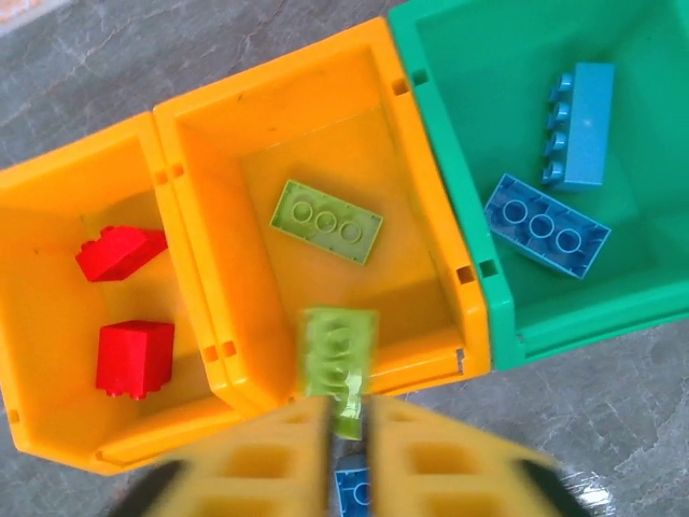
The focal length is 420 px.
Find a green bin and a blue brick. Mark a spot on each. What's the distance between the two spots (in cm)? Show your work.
Green bin: pixel (484, 61), depth ≈ 24.3 cm
Blue brick: pixel (549, 232), depth ≈ 23.0 cm
Gap in the image plane ≈ 10.4 cm
Depth gap = 24.3 - 23.0 = 1.3 cm
Straight-line distance = √(gap in the image plane² + depth gap²) = √(10.4² + 1.3²) = 10.5 cm
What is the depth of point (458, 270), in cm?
18.6
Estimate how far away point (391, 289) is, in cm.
26.1
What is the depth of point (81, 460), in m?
0.235
